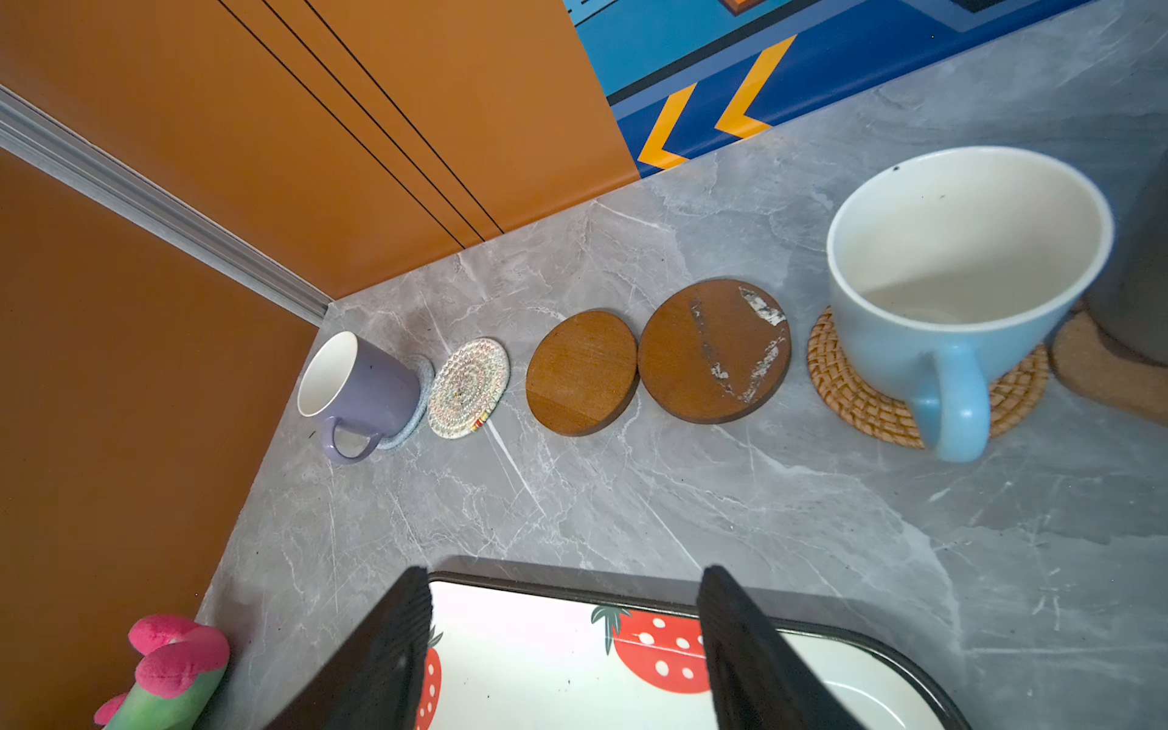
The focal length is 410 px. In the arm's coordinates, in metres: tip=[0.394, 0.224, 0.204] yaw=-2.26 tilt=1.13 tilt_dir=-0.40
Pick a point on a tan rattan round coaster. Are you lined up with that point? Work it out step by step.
Tan rattan round coaster: pixel (847, 390)
Where the gripper would land if lowered straight down: (737, 617)
Error right in the picture ≈ 0.090 m
Error up in the picture ≈ 0.108 m
Picture right, in the arm's axes = (cos(yaw), sin(yaw)) = (cos(-2.26), sin(-2.26)) = (-0.636, -0.772)
Picture up, in the arm's axes = (-sin(yaw), cos(yaw)) = (0.772, -0.636)
Move = error right × picture right + error up × picture up = 0.090 × (-0.636, -0.772) + 0.108 × (0.772, -0.636) = (0.026, -0.138) m
New position = tip + move = (0.394, 0.224) + (0.026, -0.138) = (0.420, 0.086) m
Length of the move = √(0.026² + (-0.138)²) = 0.140 m
Lined up (within 0.02 m)? 0.140 ≥ 0.02, so no
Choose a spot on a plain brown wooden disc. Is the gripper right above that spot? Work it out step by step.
Plain brown wooden disc: pixel (582, 372)
Where the gripper would land if lowered straight down: (737, 617)
Error right in the picture ≈ -0.087 m
Error up in the picture ≈ 0.170 m
Picture right, in the arm's axes = (cos(yaw), sin(yaw)) = (cos(-2.26), sin(-2.26)) = (-0.636, -0.772)
Picture up, in the arm's axes = (-sin(yaw), cos(yaw)) = (0.772, -0.636)
Move = error right × picture right + error up × picture up = -0.087 × (-0.636, -0.772) + 0.170 × (0.772, -0.636) = (0.187, -0.041) m
New position = tip + move = (0.394, 0.224) + (0.187, -0.041) = (0.581, 0.183) m
Length of the move = √(0.187² + (-0.041)²) = 0.191 m
Lined up (within 0.02 m)? 0.191 ≥ 0.02, so no
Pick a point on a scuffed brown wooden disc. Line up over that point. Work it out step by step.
Scuffed brown wooden disc: pixel (713, 351)
Where the gripper would land if lowered straight down: (737, 617)
Error right in the picture ≈ 0.020 m (measured parallel to the ground, though from here the point appears left of the landing spot)
Error up in the picture ≈ 0.155 m
Picture right, in the arm's axes = (cos(yaw), sin(yaw)) = (cos(-2.26), sin(-2.26)) = (-0.636, -0.772)
Picture up, in the arm's axes = (-sin(yaw), cos(yaw)) = (0.772, -0.636)
Move = error right × picture right + error up × picture up = 0.020 × (-0.636, -0.772) + 0.155 × (0.772, -0.636) = (0.107, -0.114) m
New position = tip + move = (0.394, 0.224) + (0.107, -0.114) = (0.501, 0.110) m
Length of the move = √(0.107² + (-0.114)²) = 0.156 m
Lined up to begin with (within 0.02 m)? 0.156 ≥ 0.02, so no
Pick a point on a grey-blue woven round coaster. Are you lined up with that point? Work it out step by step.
Grey-blue woven round coaster: pixel (415, 418)
Where the gripper would land if lowered straight down: (737, 617)
Error right in the picture ≈ -0.297 m
Error up in the picture ≈ 0.181 m
Picture right, in the arm's axes = (cos(yaw), sin(yaw)) = (cos(-2.26), sin(-2.26)) = (-0.636, -0.772)
Picture up, in the arm's axes = (-sin(yaw), cos(yaw)) = (0.772, -0.636)
Move = error right × picture right + error up × picture up = -0.297 × (-0.636, -0.772) + 0.181 × (0.772, -0.636) = (0.329, 0.114) m
New position = tip + move = (0.394, 0.224) + (0.329, 0.114) = (0.723, 0.338) m
Length of the move = √(0.329² + 0.114²) = 0.348 m
Lined up (within 0.02 m)? 0.348 ≥ 0.02, so no
